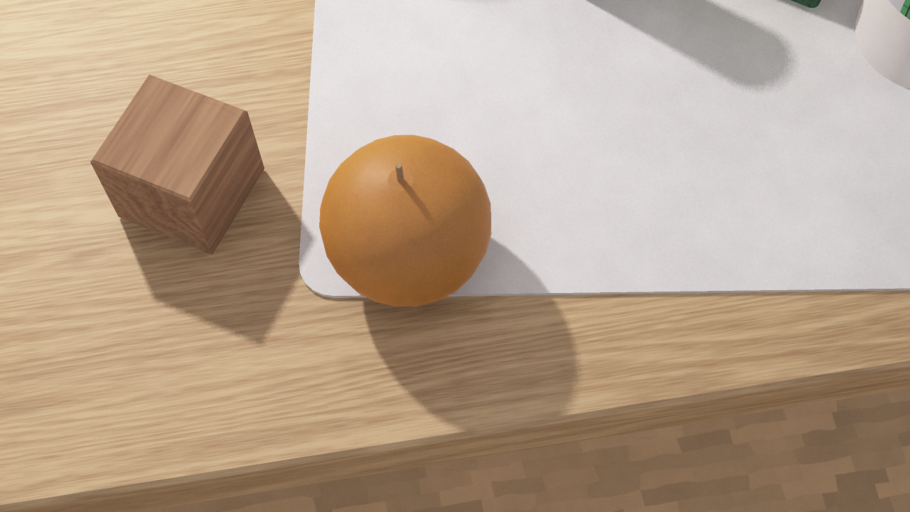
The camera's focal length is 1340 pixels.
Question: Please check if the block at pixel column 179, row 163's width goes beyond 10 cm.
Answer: No.

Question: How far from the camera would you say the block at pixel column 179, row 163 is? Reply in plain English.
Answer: Approximately 51.7 cm.

